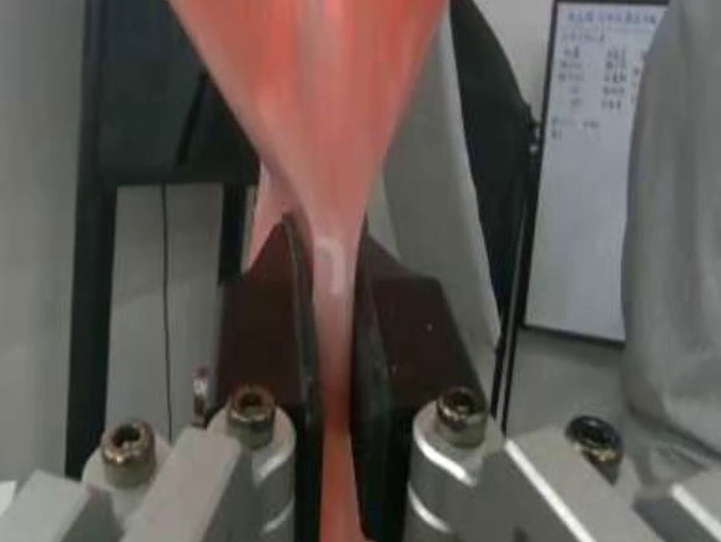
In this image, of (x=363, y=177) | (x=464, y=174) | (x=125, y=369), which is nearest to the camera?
(x=363, y=177)

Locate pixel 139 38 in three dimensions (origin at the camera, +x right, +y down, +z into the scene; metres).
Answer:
(-0.237, -0.189, 0.623)

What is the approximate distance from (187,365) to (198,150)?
0.494 m

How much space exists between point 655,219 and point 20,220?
0.861 metres

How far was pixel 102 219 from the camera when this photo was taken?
786 mm

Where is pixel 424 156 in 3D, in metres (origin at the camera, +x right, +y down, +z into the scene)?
(0.157, -0.213, 1.543)

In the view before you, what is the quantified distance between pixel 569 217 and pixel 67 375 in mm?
1857

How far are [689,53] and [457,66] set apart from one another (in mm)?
611

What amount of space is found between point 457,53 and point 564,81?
98.5 cm

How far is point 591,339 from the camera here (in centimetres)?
238.6

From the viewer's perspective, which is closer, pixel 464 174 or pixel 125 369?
pixel 125 369

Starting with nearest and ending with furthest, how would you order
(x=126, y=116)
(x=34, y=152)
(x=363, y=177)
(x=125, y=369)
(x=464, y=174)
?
(x=363, y=177) < (x=126, y=116) < (x=34, y=152) < (x=125, y=369) < (x=464, y=174)

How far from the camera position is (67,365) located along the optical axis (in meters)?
0.899

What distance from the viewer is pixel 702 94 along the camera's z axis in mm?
807

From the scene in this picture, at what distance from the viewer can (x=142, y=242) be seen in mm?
979

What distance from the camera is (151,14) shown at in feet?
2.094

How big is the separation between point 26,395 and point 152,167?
0.361 metres

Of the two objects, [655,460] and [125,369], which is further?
[125,369]

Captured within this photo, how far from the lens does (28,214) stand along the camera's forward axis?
79.1cm

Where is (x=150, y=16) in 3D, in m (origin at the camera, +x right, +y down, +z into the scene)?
(-0.230, -0.210, 0.639)

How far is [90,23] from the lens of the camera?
561 mm

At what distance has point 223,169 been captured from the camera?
0.892 meters

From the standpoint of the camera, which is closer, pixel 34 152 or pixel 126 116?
pixel 126 116
